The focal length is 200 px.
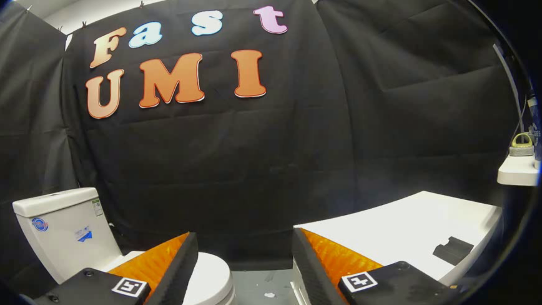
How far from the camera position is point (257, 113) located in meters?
1.153

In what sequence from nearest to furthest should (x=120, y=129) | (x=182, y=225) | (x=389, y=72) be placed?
1. (x=389, y=72)
2. (x=120, y=129)
3. (x=182, y=225)

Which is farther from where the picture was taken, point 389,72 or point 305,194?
point 305,194

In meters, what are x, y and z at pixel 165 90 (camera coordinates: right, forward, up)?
(-0.633, 1.054, 0.439)

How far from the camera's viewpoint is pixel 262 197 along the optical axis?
1.222m

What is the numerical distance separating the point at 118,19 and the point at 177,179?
1627 mm

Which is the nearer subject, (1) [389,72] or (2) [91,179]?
(1) [389,72]

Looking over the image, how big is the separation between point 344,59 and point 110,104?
1.598m

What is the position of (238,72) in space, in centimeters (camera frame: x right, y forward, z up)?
(-18.1, 111.1, 54.9)

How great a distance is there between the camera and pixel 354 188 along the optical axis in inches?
48.59

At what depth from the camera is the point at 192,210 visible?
3.908ft

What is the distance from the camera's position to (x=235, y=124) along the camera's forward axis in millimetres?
1146

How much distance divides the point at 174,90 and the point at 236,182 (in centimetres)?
75.1

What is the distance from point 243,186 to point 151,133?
0.695m

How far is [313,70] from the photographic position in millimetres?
1136

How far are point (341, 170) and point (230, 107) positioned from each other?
0.809 metres

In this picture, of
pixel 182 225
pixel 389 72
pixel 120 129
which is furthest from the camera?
pixel 182 225

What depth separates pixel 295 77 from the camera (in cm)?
114.6

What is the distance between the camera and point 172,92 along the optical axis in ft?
3.487

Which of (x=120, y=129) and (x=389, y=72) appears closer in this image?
(x=389, y=72)

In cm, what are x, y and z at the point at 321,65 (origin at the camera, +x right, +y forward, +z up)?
(33.8, 112.9, 62.0)

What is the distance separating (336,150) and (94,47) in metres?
2.047

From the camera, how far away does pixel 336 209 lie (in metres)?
1.254
